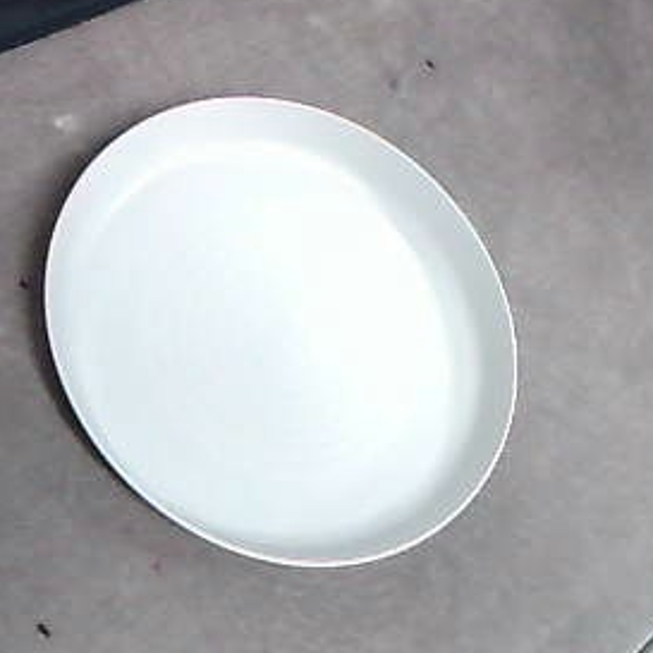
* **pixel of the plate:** x=281, y=331
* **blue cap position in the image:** no blue cap in view
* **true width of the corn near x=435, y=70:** not in this picture
